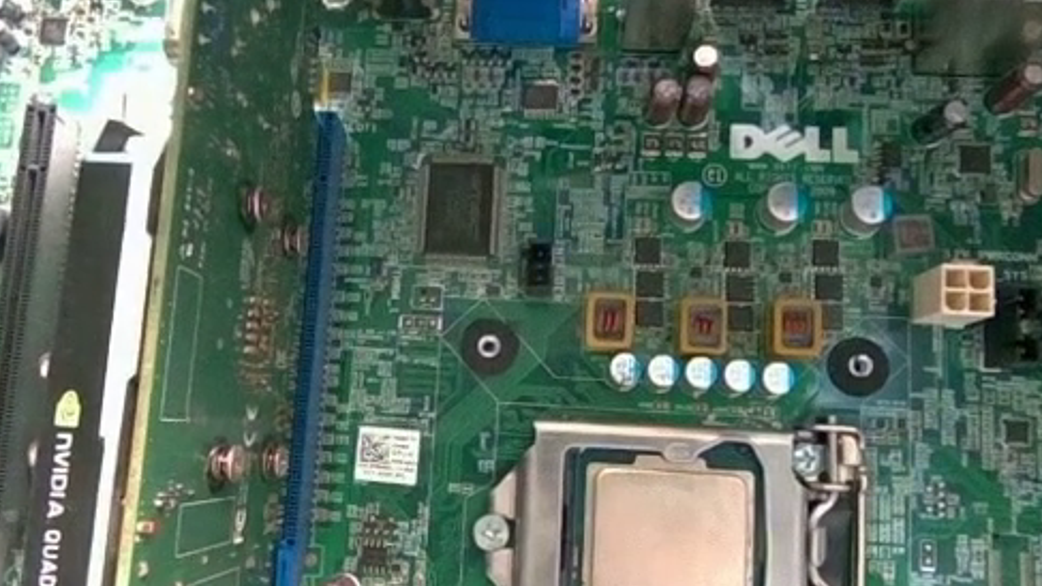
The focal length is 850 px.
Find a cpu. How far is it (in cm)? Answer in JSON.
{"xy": [681, 546], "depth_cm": 16.3}
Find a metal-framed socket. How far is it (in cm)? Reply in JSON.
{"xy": [523, 542], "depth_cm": 16.7}
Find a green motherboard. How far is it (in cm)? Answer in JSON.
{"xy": [491, 69], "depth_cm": 18.5}
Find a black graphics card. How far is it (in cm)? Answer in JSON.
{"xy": [73, 520], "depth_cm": 10.7}
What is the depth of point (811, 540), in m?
0.163
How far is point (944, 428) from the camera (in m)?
0.167
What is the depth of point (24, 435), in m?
0.172
